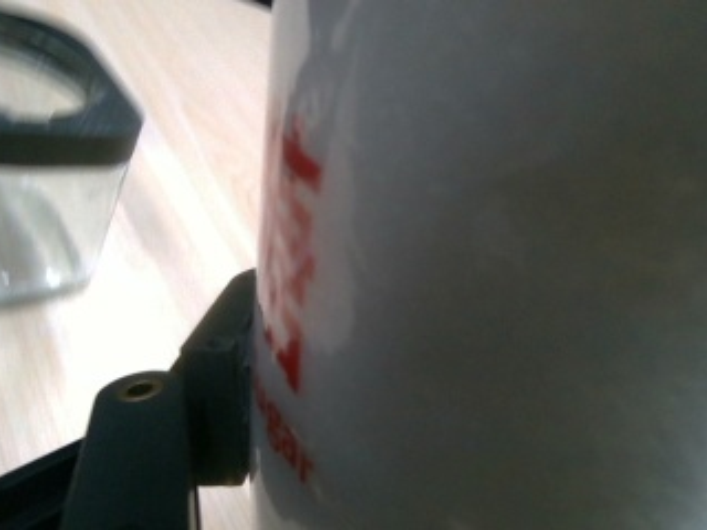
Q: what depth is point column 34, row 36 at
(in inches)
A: 6.6
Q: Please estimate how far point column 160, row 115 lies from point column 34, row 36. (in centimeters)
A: 16.2
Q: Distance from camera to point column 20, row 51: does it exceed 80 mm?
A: yes
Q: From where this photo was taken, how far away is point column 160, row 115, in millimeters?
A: 325
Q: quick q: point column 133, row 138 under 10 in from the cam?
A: yes
